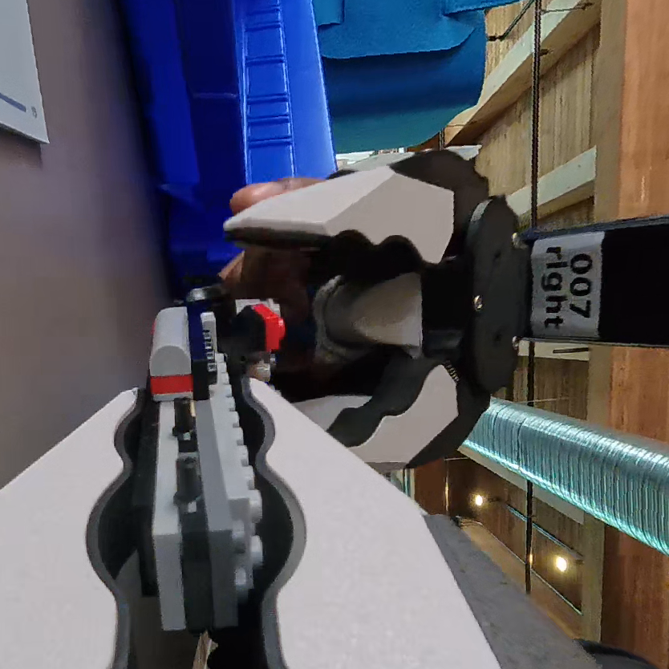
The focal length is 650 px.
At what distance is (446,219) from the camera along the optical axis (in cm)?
24.3

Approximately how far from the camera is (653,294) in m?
0.258

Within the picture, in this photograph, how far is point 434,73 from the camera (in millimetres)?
647

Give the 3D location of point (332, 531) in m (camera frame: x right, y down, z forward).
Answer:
(-0.001, 0.029, 0.091)

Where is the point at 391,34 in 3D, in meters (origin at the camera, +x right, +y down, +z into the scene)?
(0.035, -0.241, 0.628)

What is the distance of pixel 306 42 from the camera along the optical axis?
0.496m

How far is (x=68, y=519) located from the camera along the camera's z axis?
85 millimetres

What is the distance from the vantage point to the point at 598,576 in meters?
4.102

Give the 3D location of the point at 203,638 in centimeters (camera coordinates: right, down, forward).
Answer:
(-9.2, 21.4, 41.4)

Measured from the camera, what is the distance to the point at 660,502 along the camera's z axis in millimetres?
3002

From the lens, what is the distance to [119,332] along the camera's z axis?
0.837 feet

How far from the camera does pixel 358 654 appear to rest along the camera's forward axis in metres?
0.071
